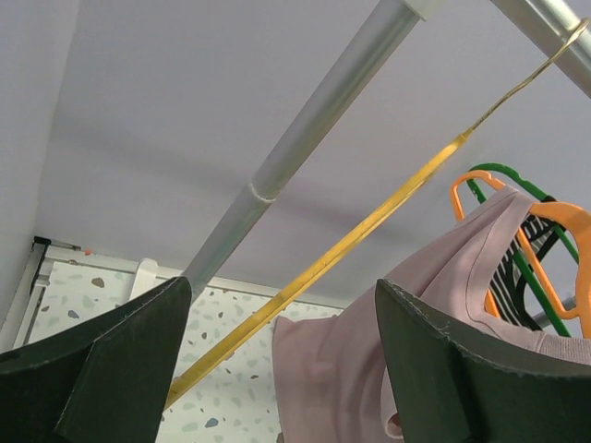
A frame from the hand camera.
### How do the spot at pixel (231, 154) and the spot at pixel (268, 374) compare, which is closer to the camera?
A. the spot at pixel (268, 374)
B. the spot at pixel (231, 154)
B

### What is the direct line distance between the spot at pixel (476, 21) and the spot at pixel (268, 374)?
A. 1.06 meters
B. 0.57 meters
B

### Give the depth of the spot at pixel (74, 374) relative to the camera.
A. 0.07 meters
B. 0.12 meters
A

